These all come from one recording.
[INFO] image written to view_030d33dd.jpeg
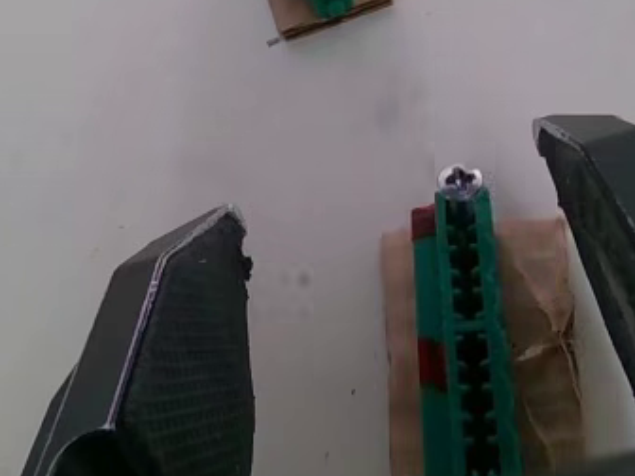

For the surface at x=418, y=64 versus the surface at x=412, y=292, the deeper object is the surface at x=418, y=64.
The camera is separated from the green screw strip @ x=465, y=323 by 9.7 centimetres.
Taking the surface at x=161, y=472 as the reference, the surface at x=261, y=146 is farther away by 5.4 centimetres.
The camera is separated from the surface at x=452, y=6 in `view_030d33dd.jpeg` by 13.6 centimetres.
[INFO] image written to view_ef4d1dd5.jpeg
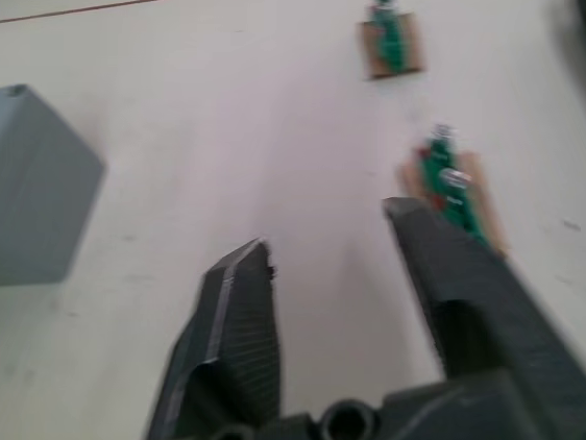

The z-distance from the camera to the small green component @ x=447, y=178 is 13.2 centimetres.
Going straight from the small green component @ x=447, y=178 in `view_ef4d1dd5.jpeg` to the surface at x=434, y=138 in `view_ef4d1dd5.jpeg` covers 2.6 centimetres.
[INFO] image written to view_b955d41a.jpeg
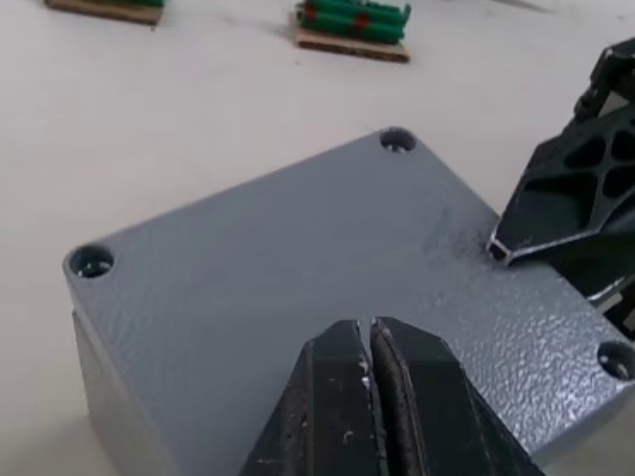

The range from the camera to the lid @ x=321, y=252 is 12.2 centimetres.
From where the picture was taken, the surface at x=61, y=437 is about 14.4 centimetres away.
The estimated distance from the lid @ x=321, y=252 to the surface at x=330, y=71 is 17.2 centimetres.
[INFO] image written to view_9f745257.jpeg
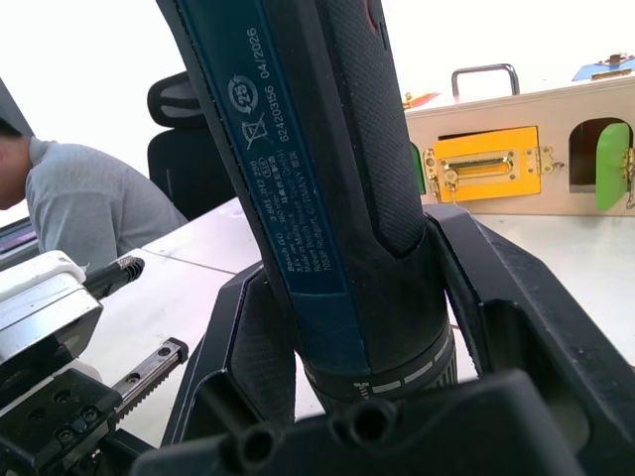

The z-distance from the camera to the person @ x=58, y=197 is 83.1 centimetres.
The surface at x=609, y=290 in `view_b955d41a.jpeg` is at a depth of 13.8 centimetres.
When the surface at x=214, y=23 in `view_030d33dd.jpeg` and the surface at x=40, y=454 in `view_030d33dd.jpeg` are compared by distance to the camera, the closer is the surface at x=40, y=454 in `view_030d33dd.jpeg`.
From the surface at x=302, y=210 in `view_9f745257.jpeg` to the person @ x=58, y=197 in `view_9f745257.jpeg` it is 94.9 centimetres.
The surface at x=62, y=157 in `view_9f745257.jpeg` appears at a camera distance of 86.5 centimetres.
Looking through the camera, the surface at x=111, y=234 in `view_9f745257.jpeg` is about 87.4 centimetres away.
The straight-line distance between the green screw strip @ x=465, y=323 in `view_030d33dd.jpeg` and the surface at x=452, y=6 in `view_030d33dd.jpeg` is 6.7 centimetres.
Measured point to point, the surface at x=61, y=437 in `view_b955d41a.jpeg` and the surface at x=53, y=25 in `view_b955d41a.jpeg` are 16.9 centimetres apart.
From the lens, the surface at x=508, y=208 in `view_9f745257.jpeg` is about 39.2 centimetres away.
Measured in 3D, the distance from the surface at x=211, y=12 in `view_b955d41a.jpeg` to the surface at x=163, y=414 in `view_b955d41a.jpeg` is 22.4 centimetres.
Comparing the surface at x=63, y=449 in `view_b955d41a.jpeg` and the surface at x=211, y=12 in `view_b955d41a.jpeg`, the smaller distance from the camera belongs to the surface at x=63, y=449 in `view_b955d41a.jpeg`.
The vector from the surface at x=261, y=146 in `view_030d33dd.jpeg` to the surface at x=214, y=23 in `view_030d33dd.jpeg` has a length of 3.0 centimetres.
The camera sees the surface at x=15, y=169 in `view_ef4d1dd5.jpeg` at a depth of 14.9 centimetres.
